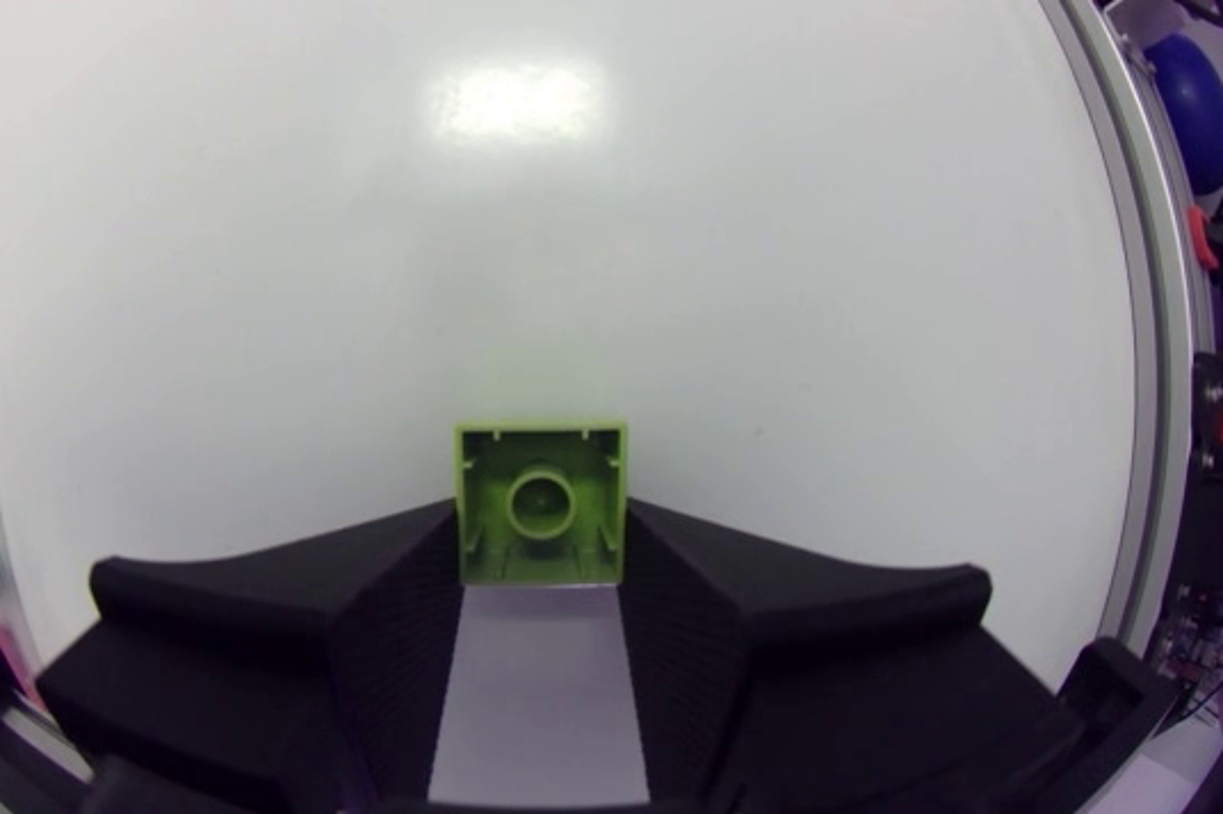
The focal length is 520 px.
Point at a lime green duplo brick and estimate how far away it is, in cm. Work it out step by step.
Location: (539, 468)
Opposite edges: (539, 422), (539, 584)
Size in pixels = 584 − 422 = 162 px
Physical size ≈ 3.2 cm
Depth = focal length × physical size / size in pixels = 520 × 3.2 / 162 = 10.3 cm
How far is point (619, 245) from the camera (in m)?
0.117
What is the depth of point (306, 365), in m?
0.116
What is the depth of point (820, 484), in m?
0.116
